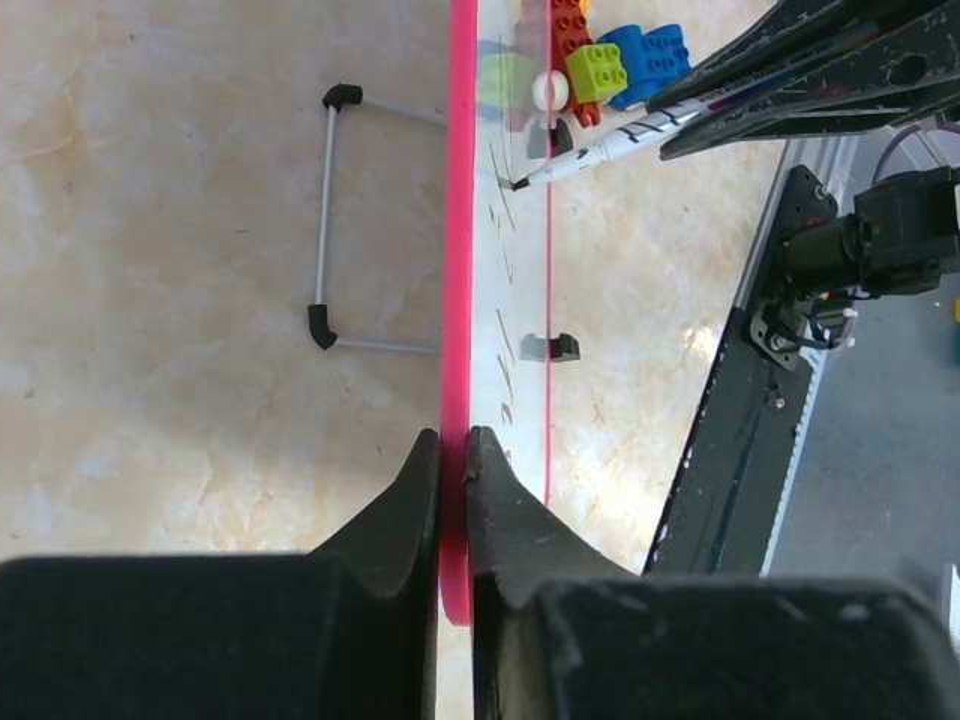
the marker seen at [635, 135] distance along gripper axis: 12.6 cm
L/R offset to the marker seen at [635, 135]: Right 6.2 cm
